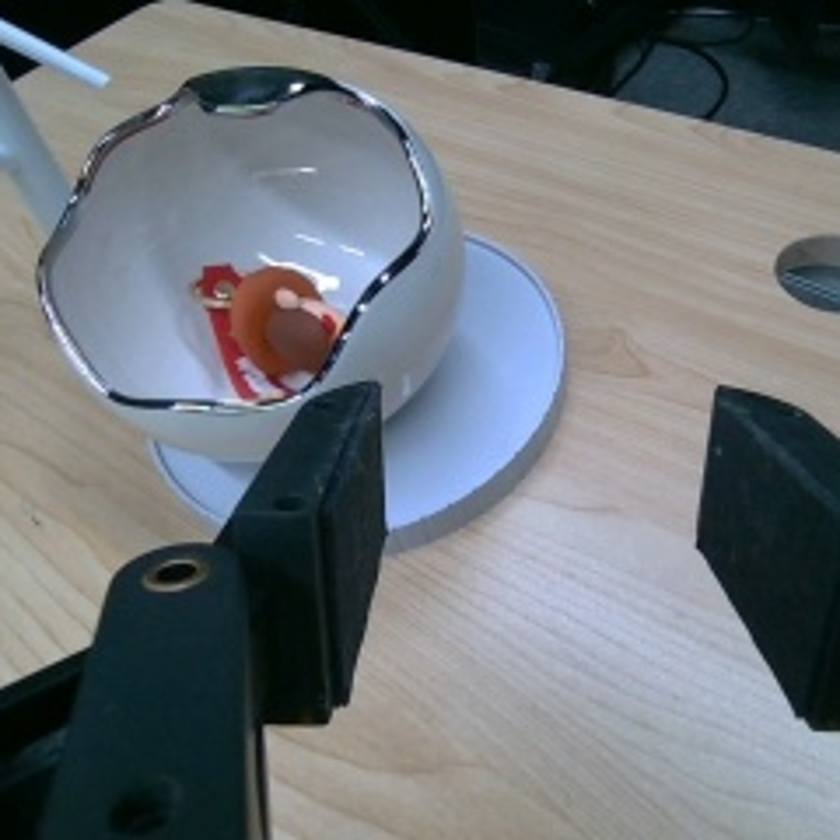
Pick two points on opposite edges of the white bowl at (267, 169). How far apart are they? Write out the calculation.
Physical size ≈ 12.9 cm
Edges: (53, 328), (447, 193)
Size in pixels = √((447 − 53)² + (328 − 193)²) = 416 px
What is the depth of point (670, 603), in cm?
24.1
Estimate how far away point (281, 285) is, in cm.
26.8
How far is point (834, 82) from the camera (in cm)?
156.6
